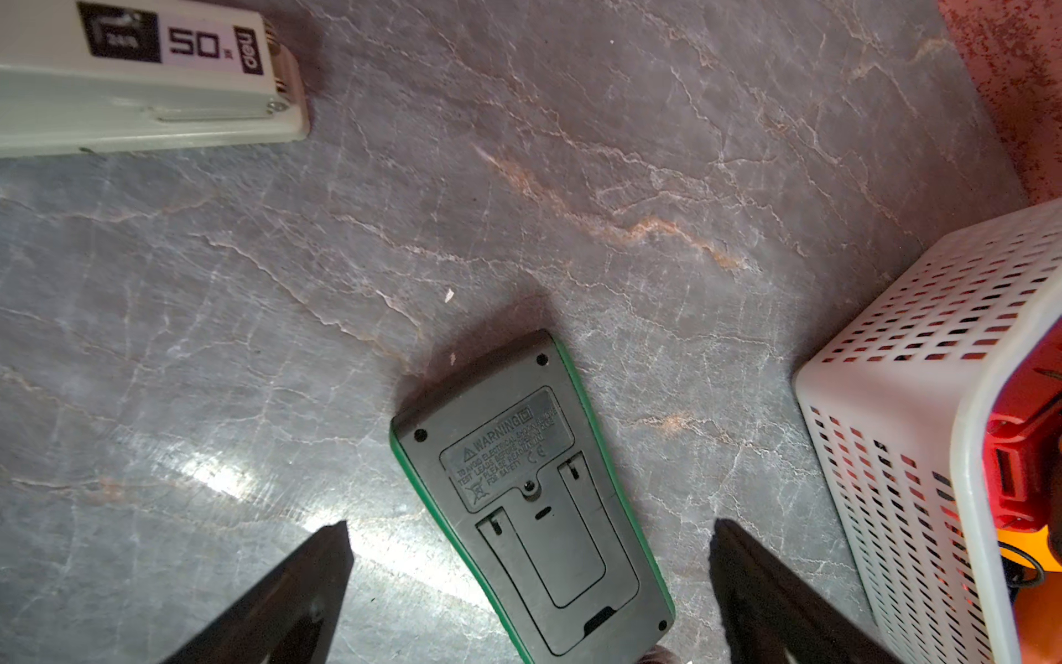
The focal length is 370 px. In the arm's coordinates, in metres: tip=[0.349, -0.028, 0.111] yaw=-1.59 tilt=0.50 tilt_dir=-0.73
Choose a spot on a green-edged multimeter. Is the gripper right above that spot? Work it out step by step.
Green-edged multimeter: pixel (499, 446)
Where the gripper would land: (473, 438)
Offset right in the picture ≈ 0.012 m
Offset up in the picture ≈ -0.005 m
Picture right, in the arm's axes = (cos(yaw), sin(yaw)) = (cos(-1.59), sin(-1.59)) = (-0.019, -1.000)
Picture up, in the arm's axes = (-sin(yaw), cos(yaw)) = (1.000, -0.019)
Move = offset right × picture right + offset up × picture up = 0.012 × (-0.019, -1.000) + (-0.005) × (1.000, -0.019) = (-0.005, -0.012) m
Target = tip + move = (0.349, -0.028) + (-0.005, -0.012) = (0.344, -0.040) m
Distance to move = √((-0.005)² + (-0.012)²) = 0.013 m
Lined up (within 0.02 m)? 0.013 < 0.02, so yes
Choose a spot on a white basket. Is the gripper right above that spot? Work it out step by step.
White basket: pixel (897, 390)
Where the gripper would land: (473, 438)
Offset right in the picture ≈ 0.209 m
Offset up in the picture ≈ 0.011 m
Picture right, in the arm's axes = (cos(yaw), sin(yaw)) = (cos(-1.59), sin(-1.59)) = (-0.019, -1.000)
Picture up, in the arm's axes = (-sin(yaw), cos(yaw)) = (1.000, -0.019)
Move = offset right × picture right + offset up × picture up = 0.209 × (-0.019, -1.000) + 0.011 × (1.000, -0.019) = (0.007, -0.209) m
Target = tip + move = (0.349, -0.028) + (0.007, -0.209) = (0.356, -0.237) m
Distance to move = √(0.007² + (-0.209)²) = 0.209 m
Lined up (within 0.02 m)? 0.209 ≥ 0.02, so no
